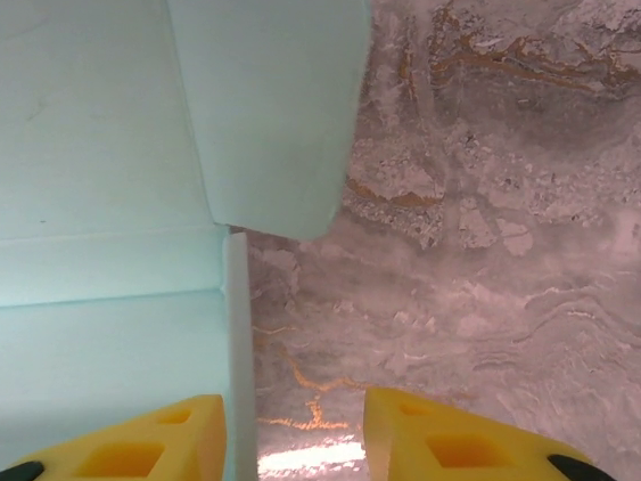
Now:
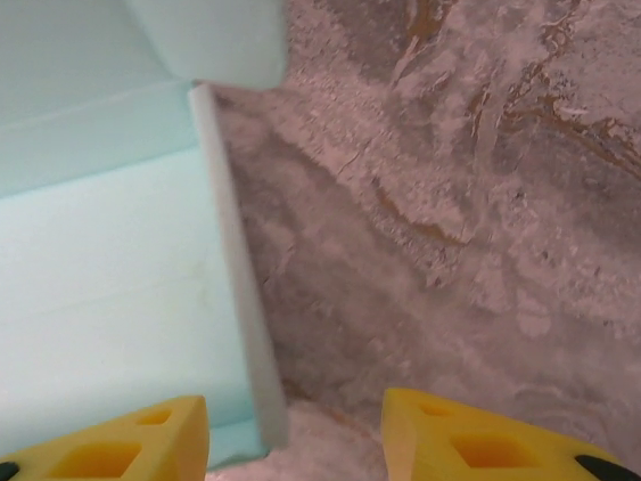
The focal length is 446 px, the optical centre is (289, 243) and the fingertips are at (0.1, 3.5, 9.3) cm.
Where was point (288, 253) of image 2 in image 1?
[294, 271]
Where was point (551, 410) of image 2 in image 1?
[555, 307]
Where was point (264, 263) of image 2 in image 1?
[277, 290]
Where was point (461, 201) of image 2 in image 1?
[424, 162]
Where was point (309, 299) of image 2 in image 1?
[329, 303]
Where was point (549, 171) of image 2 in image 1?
[486, 106]
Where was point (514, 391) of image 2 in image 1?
[522, 305]
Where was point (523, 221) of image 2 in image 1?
[481, 159]
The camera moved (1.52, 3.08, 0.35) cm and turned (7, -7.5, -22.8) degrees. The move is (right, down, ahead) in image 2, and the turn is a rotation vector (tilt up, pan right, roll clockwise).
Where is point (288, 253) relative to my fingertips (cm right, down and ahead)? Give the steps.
In image 1: (294, 271)
Lens distortion: small
Without the rotation = (294, 271) rotated by (-7, 7.5, 22.8) degrees = (329, 337)
Shift in y = 337 - 253 = 84 px
Pixels from centre = 337 - 243 = 94 px
Depth = (focal length · move down - pixels from centre · move ahead) / shift = (446 · 3.08 - 94 · 0.35) / 84 = (1373.68 - 32.9) / 84 = 1340.78 / 84 = 16.0 cm
Right of the camera = (x - centre x) · depth / focal length = (288 - 289) · 16.0 / 446 = 0.0 cm
Down from the camera = (y - centre y) · depth / focal length = (253 - 243) · 16.0 / 446 = 0.4 cm
From the fingertips = (right, down, depth) - fingertips = (0.0, 0.4, 16.0) - (0.1, 3.5, 9.3) = (-0.1, -3.1, 6.7) cm
Between the fingers? no
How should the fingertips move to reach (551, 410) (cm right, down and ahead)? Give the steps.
In image 1: (555, 307)
Lens distortion: small
Without the rotation = (555, 307) rotated by (-7, 7.5, 22.8) degrees = (588, 496)
Shift in y = 496 - 410 = 86 px
Pixels from centre = 496 - 243 = 253 px
Depth = (focal length · move down - pixels from centre · move ahead) / shift = (446 · 3.08 - 253 · 0.35) / 86 = (1373.68 - 88.55) / 86 = 1285.13 / 86 = 14.9 cm
Right of the camera ≈ 8.9 cm
Down from the camera ≈ 5.7 cm
From the fingertips = (right, down, depth) - fingertips = (8.9, 5.7, 14.9) - (0.1, 3.5, 9.3) = (8.8, 2.2, 5.6) cm
Between the fingers? no
